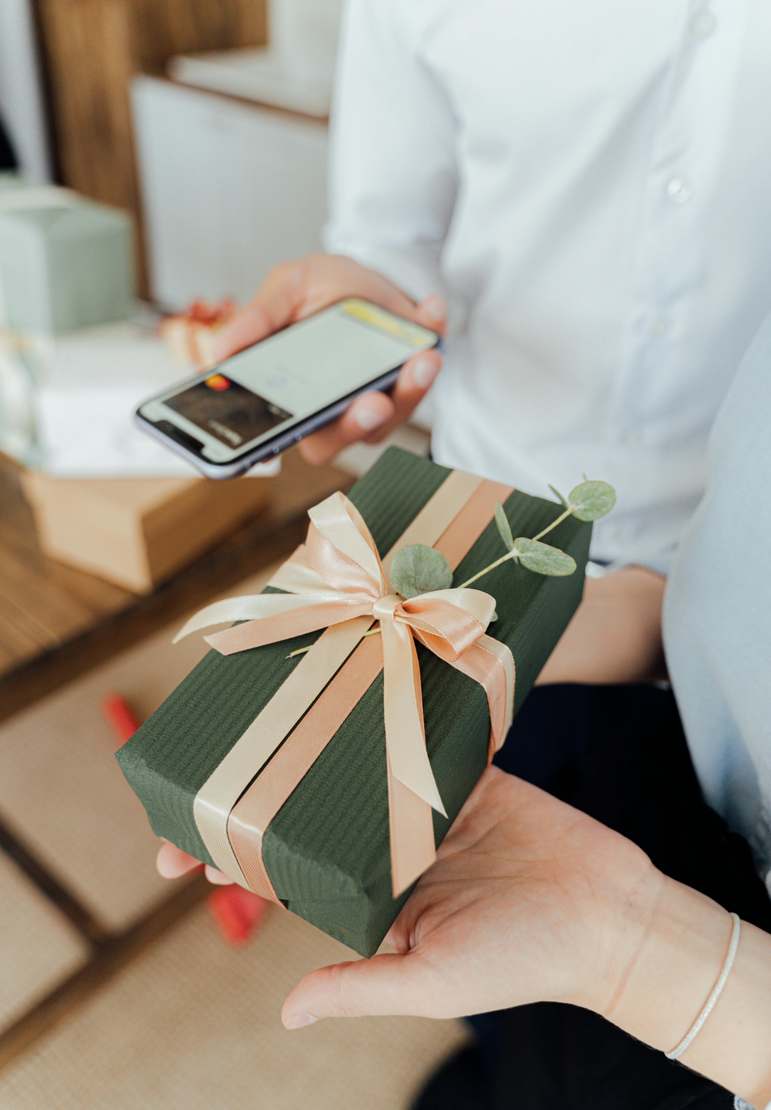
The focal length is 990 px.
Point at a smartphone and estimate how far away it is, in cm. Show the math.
Location: (282, 386)
Edge pixels: (164, 442), (416, 324)
Span in the image = √((416 - 164)² + (442 - 324)²) = 278 px
True span ≈ 12.9 cm
Distance from the camera = focal length × true span / span in the image = 990 × 12.9 / 278 = 45.9 cm
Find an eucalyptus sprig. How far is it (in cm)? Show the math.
Location: (520, 550)
Edge pixels: (287, 656), (613, 503)
Span in the image = √((613 - 287)² + (656 - 503)²) = 360 px
True span ≈ 12.0 cm
Distance from the camera = focal length × true span / span in the image = 990 × 12.0 / 360 = 33.0 cm
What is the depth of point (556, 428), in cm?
48.8
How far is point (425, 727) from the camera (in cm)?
31.1
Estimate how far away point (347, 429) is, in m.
0.467
